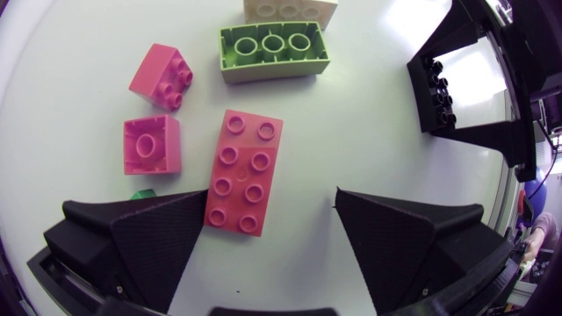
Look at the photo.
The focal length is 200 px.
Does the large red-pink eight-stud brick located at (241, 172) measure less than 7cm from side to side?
yes
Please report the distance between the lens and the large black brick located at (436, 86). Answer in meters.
0.11m
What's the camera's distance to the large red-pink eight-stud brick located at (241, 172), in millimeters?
96mm
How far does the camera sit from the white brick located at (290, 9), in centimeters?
11cm
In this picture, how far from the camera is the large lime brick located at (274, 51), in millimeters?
104mm
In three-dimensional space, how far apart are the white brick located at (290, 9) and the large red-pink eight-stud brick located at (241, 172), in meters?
0.11m
